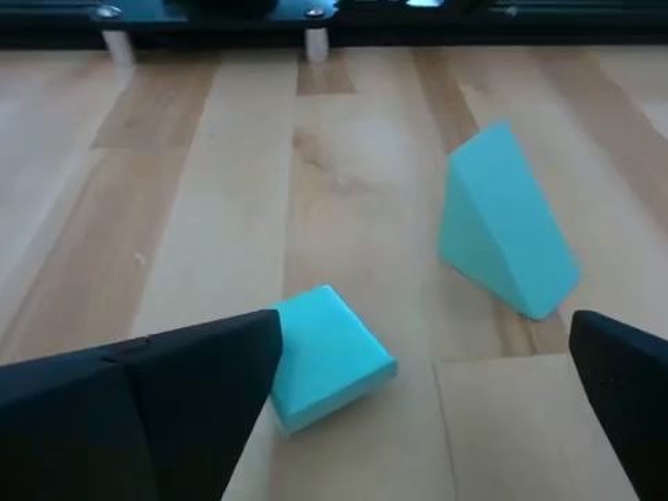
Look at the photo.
Who's farther from the camera here, the point at column 106, row 336 or the point at column 382, row 86? -> the point at column 382, row 86
Does the camera see the point at column 459, row 400 from a shorter distance than the point at column 170, row 299? True or false? -> true
Distance of the point at column 13, row 337 from the lens (mm)? -> approx. 137 mm
please estimate depth for the point at column 650, row 249
(in mm) -> approx. 147 mm
Looking at this photo, what's the depth of the point at column 206, row 354 (mm)? -> approx. 80 mm
